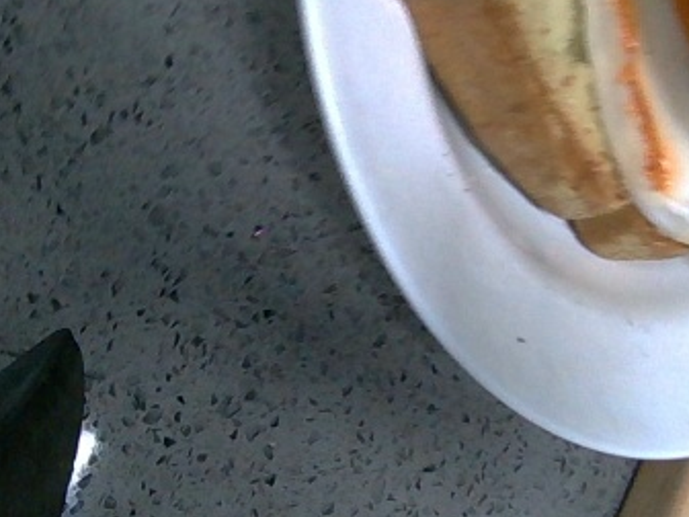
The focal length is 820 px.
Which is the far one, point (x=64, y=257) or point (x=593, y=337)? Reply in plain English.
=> Point (x=593, y=337) is more distant.
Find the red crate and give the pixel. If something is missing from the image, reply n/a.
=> n/a
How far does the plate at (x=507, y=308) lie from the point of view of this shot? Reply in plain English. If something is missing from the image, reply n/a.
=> I'd estimate 15.8 cm.
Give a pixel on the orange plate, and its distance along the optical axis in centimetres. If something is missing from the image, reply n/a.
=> n/a
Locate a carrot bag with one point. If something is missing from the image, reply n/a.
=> n/a
